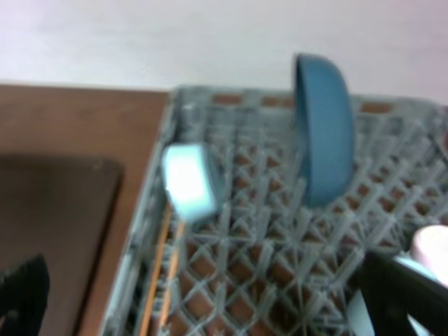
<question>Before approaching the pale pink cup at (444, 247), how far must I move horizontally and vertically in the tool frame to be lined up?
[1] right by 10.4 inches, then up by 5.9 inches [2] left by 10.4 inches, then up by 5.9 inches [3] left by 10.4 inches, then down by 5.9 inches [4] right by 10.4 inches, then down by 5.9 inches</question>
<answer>4</answer>
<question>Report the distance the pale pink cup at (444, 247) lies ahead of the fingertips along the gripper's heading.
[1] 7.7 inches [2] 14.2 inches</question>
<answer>1</answer>
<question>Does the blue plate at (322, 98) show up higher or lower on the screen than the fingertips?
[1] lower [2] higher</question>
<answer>2</answer>
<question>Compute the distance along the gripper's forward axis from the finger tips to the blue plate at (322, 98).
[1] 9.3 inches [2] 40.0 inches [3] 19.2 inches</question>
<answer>1</answer>
